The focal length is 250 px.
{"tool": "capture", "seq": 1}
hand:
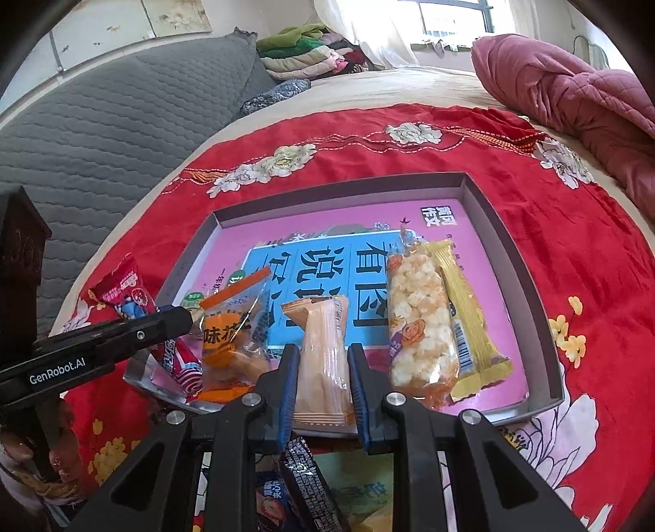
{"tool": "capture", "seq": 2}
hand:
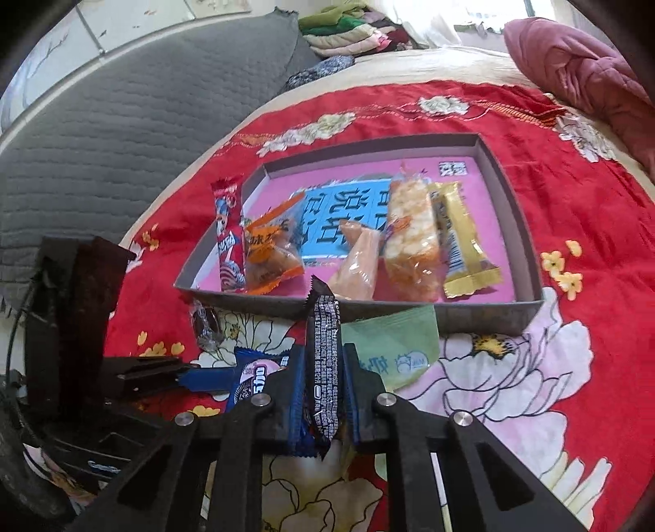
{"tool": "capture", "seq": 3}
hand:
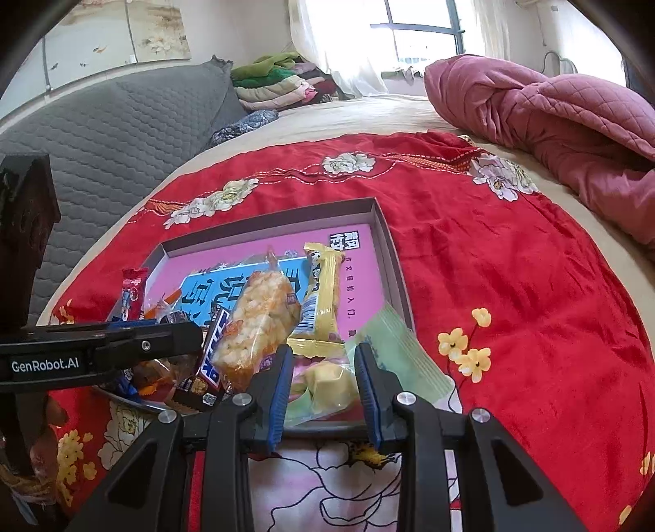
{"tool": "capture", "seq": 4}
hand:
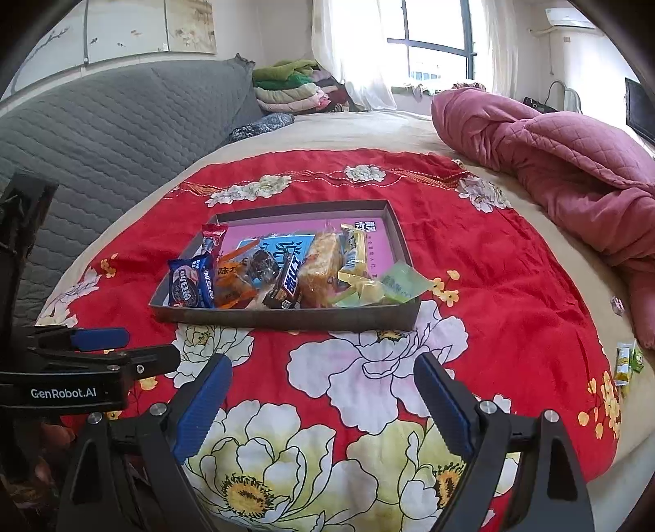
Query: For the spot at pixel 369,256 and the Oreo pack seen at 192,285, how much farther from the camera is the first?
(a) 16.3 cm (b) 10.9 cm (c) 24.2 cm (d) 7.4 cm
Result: (d) 7.4 cm
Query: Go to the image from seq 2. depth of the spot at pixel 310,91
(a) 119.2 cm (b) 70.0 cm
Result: (b) 70.0 cm
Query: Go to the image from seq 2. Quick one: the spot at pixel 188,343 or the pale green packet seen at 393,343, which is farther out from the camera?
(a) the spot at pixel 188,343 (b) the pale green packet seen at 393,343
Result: (a) the spot at pixel 188,343
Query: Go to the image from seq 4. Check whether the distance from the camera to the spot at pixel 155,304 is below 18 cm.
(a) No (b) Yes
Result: (a) No
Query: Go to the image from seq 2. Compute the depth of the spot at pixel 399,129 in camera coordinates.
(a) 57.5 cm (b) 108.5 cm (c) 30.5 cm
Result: (c) 30.5 cm
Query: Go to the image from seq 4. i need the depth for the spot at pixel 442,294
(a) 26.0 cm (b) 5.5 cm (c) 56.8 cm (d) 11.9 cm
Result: (a) 26.0 cm
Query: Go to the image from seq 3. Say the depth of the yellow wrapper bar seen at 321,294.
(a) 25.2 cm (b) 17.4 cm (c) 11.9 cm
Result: (b) 17.4 cm
